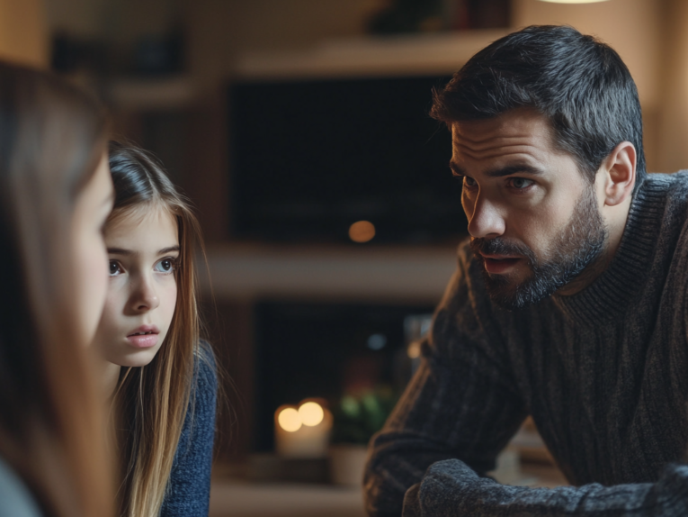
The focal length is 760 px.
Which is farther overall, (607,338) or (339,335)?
(339,335)

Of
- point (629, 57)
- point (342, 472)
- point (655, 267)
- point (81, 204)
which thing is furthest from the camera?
point (629, 57)

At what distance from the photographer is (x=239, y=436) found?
3.22 metres

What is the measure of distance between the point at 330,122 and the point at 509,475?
6.62 feet

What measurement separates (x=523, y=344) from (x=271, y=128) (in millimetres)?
2232

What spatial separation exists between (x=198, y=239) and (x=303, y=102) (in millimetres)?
2136

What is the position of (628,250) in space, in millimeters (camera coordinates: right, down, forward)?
(369, -10, 966)

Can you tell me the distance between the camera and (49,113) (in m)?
0.52

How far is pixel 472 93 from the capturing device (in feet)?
3.04

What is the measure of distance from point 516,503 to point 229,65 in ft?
9.23

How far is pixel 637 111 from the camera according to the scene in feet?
3.34

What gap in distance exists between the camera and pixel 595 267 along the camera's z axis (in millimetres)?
997

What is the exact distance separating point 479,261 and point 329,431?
67cm

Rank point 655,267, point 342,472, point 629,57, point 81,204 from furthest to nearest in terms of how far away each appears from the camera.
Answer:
point 629,57 → point 342,472 → point 655,267 → point 81,204

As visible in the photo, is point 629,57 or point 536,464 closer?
point 536,464

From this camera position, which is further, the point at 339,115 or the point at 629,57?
the point at 339,115

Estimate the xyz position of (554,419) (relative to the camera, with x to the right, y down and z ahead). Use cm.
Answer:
(30, 23, 106)

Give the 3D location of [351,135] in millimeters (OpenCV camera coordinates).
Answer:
(29, -492, 3031)

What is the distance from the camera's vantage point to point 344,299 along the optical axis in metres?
3.08

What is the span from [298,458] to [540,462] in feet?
1.53

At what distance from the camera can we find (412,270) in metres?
2.96

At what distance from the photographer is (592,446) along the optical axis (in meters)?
1.01

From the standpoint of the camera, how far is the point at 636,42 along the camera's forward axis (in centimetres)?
255
